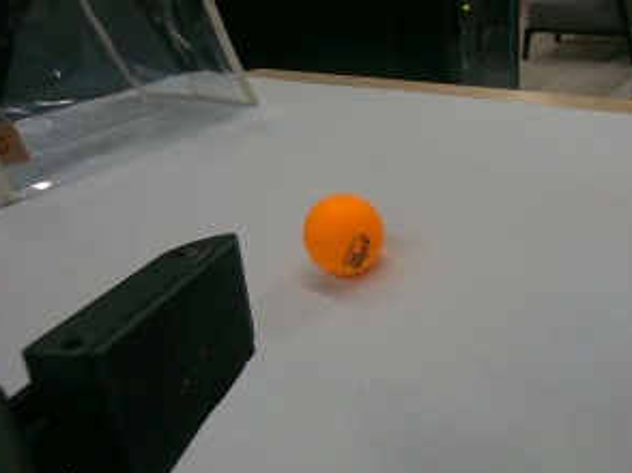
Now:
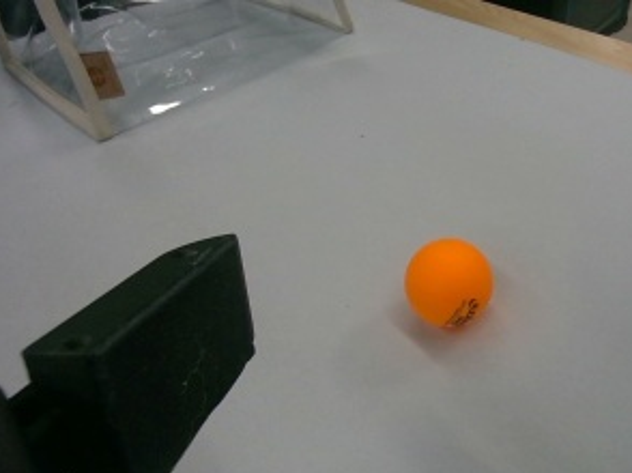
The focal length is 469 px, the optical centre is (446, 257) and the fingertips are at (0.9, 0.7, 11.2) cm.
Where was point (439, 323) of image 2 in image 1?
[337, 266]
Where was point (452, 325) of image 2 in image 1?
[350, 267]
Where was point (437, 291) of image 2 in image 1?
[330, 233]
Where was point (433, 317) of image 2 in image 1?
[330, 261]
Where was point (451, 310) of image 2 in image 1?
[345, 246]
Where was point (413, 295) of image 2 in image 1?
[310, 244]
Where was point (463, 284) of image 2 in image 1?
[353, 224]
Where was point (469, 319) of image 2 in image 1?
[364, 258]
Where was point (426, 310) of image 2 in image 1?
[323, 256]
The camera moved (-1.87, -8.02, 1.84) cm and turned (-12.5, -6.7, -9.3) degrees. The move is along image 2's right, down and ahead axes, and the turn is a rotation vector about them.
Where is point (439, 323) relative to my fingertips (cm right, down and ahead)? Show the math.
In image 1: (337, 266)
Lens distortion: small
Corrected for the turn = (337, 266) rotated by (12.5, 6.7, 9.3) degrees = (400, 150)
Disparity in y = 150 - 323 = -173 px
Pixels from centre = 150 - 257 = -107 px
Depth = (focal length · move down - pixels from centre · move ahead) / disparity = (469 · (-8.02) - (-107) · 1.84) / (-173) = (-3761.38 - (-196.88)) / (-173) = -3564.5 / (-173) = 20.6 cm
Right of the camera = (x - centre x) · depth / focal length = (439 - 446) · 20.6 / 469 = -0.3 cm
Down from the camera = (y - centre y) · depth / focal length = (323 - 257) · 20.6 / 469 = 2.9 cm
From the fingertips = (right, down, depth) - fingertips = (-0.3, 2.9, 20.6) - (0.9, 0.7, 11.2) = (-1.2, 2.2, 9.4) cm
Would closing now pinch that exact spot? no
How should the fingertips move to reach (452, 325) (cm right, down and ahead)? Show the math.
In image 1: (350, 267)
Lens distortion: small
Corrected for the turn = (350, 267) rotated by (12.5, 6.7, 9.3) degrees = (413, 153)
Disparity in y = 153 - 325 = -172 px
Pixels from centre = 153 - 257 = -104 px
Depth = (focal length · move down - pixels from centre · move ahead) / disparity = (469 · (-8.02) - (-104) · 1.84) / (-172) = (-3761.38 - (-191.36)) / (-172) = -3570.02 / (-172) = 20.8 cm
Right of the camera = (x - centre x) · depth / focal length = (452 - 446) · 20.8 / 469 = 0.3 cm
Down from the camera = (y - centre y) · depth / focal length = (325 - 257) · 20.8 / 469 = 3.0 cm
From the fingertips = (right, down, depth) - fingertips = (0.3, 3.0, 20.8) - (0.9, 0.7, 11.2) = (-0.6, 2.3, 9.6) cm
Would closing now pinch that exact spot? no
